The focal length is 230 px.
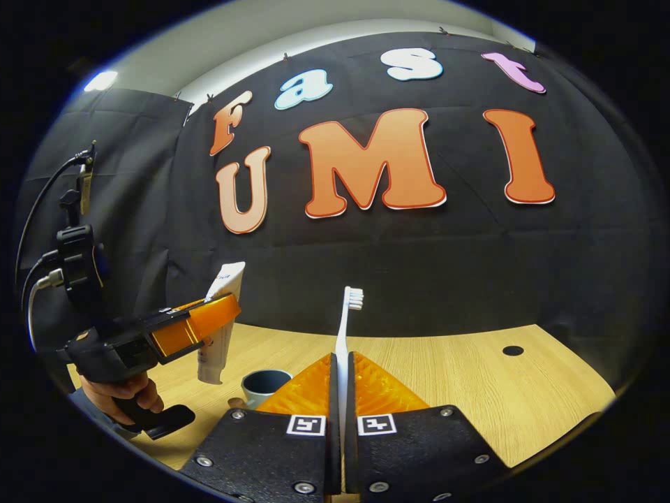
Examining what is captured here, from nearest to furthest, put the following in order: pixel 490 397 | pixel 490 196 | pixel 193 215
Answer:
pixel 490 397
pixel 490 196
pixel 193 215

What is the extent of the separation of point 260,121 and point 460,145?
66.0cm

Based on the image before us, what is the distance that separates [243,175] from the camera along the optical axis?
69.8 centimetres

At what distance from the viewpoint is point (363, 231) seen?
550 millimetres

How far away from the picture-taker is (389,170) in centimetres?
49.8

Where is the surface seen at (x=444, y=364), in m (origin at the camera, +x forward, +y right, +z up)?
(0.366, 0.224, -0.261)

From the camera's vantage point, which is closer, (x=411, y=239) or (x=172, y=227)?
(x=411, y=239)

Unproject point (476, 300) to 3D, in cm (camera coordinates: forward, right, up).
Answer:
(45.5, 34.3, -13.1)

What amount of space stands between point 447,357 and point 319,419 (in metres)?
0.453

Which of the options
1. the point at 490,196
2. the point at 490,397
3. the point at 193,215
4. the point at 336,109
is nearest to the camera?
the point at 490,397

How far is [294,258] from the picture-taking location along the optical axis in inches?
25.29

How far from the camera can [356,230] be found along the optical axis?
0.556m

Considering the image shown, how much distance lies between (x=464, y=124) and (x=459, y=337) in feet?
2.001

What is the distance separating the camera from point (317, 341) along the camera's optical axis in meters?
0.582

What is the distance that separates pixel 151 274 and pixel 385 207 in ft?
3.422

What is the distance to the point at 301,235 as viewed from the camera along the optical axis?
624 millimetres

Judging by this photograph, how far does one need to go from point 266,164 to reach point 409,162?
0.437 metres

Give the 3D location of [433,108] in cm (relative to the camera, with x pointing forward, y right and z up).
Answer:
(42.3, 25.1, 42.2)

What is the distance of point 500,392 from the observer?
0.211 m

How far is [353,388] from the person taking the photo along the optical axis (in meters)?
0.093

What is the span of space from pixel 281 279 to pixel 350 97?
0.663 meters

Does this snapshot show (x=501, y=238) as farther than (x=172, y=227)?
No

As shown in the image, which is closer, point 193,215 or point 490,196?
point 490,196
